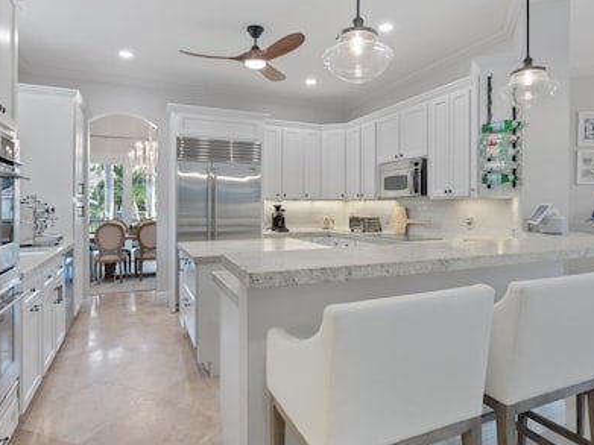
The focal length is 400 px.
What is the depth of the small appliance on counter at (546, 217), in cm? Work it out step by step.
Opposite edges: (525, 221), (567, 220)
Real size ~ 32.0 cm
Apparent size = sqrt((567 - 525)**2 + (221 - 220)**2) = 42 px
Distance = focal length * real size / apparent size = 400 * 32.0 / 42 = 304.8 cm
